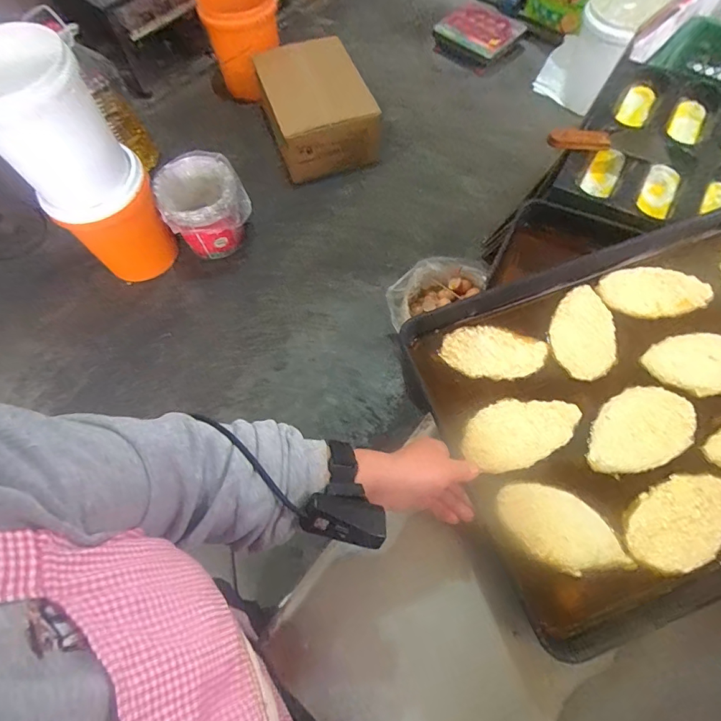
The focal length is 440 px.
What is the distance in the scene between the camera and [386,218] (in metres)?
1.726

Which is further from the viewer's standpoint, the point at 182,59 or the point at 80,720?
the point at 182,59

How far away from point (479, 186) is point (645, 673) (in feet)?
5.567

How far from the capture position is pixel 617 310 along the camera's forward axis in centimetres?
60.9

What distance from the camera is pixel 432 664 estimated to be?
499 millimetres

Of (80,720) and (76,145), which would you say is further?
(76,145)

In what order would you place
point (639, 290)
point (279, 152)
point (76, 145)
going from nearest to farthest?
point (639, 290), point (76, 145), point (279, 152)

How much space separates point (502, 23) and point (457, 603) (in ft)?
8.361

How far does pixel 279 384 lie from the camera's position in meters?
1.464

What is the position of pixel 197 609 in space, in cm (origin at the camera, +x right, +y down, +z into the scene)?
(-9.5, 14.5, 25.9)

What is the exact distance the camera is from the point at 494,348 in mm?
589

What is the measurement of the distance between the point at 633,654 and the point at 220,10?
2136 millimetres

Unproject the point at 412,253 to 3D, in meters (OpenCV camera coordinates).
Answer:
(0.192, -0.396, 1.640)

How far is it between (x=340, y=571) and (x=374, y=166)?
160.5 cm

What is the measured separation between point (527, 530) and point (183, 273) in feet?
4.673

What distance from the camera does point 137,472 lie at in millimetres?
306

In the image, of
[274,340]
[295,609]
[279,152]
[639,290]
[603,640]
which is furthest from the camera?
[279,152]

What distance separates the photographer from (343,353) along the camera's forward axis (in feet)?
4.829

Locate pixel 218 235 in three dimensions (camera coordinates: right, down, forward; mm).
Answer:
(-483, -426, 1508)

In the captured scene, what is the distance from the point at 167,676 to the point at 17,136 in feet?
4.244

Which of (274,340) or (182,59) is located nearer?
(274,340)

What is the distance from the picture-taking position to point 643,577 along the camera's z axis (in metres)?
0.476

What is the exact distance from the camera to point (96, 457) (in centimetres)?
27.8
